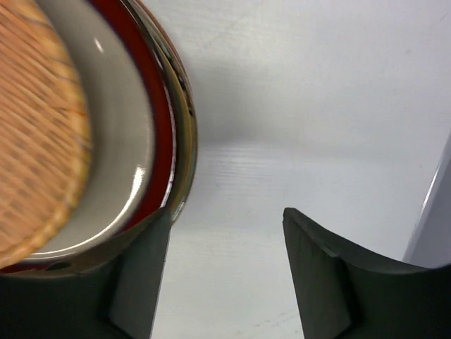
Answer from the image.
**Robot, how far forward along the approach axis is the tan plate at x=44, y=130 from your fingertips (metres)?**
The tan plate at x=44, y=130 lies ahead of the gripper tips, along the gripper axis, by 0.019 m.

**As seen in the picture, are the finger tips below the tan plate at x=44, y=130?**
Yes.

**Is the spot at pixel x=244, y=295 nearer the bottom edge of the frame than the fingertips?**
Yes.

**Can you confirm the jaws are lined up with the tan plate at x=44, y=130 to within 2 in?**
No

